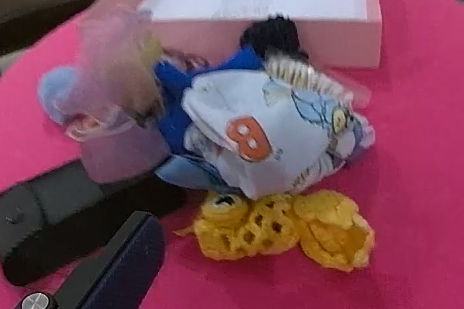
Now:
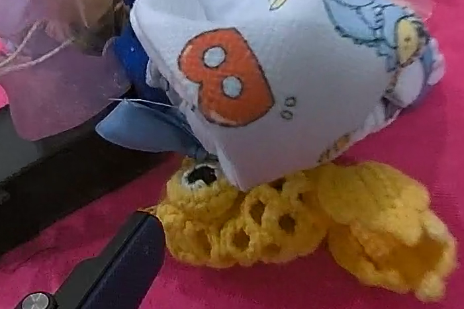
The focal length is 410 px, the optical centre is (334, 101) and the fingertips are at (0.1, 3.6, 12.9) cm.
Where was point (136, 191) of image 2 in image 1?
[173, 218]
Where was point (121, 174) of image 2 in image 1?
[163, 207]
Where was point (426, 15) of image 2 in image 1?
[364, 101]
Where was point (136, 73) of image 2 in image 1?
[176, 141]
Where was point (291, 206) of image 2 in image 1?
[278, 217]
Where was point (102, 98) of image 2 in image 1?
[156, 155]
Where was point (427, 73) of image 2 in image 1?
[358, 139]
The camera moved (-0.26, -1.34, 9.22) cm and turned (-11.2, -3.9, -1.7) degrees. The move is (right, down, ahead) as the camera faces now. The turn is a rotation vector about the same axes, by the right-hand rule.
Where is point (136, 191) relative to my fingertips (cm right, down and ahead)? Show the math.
Match in image 1: (173, 218)
Lens distortion: large, but it mostly cancels out here
Without the rotation = (173, 218) rotated by (11.2, 3.9, 1.7) degrees = (207, 129)
Disparity in x = 207 - 136 = 71 px
Pixels from centre = 207 - 334 = -127 px
Depth = (focal length * move right - pixels from centre * move ahead) / disparity = (410 * (-0.26) - (-127) * 9.22) / 71 = (-106.6 - (-1170.94)) / 71 = 1064.34 / 71 = 15.0 cm
Right of the camera ~ -8.1 cm
Down from the camera ~ 3.6 cm
From the fingertips = (right, down, depth) - fingertips = (-8.1, 3.6, 15.0) - (0.1, 3.6, 12.9) = (-8.2, 0.0, 2.1) cm
Is that point where the fingertips would close? no
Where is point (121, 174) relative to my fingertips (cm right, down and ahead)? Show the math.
Match in image 1: (163, 207)
Lens distortion: large, but it mostly cancels out here
Without the rotation = (163, 207) rotated by (11.2, 3.9, 1.7) degrees = (198, 119)
Disparity in x = 198 - 121 = 77 px
Pixels from centre = 198 - 334 = -136 px
Depth = (focal length * move right - pixels from centre * move ahead) / disparity = (410 * (-0.26) - (-136) * 9.22) / 77 = (-106.6 - (-1253.92)) / 77 = 1147.32 / 77 = 14.9 cm
Right of the camera ~ -8.7 cm
Down from the camera ~ 3.0 cm
From the fingertips = (right, down, depth) - fingertips = (-8.7, 3.0, 14.9) - (0.1, 3.6, 12.9) = (-8.8, -0.6, 2.0) cm
Is that point where the fingertips would close? no
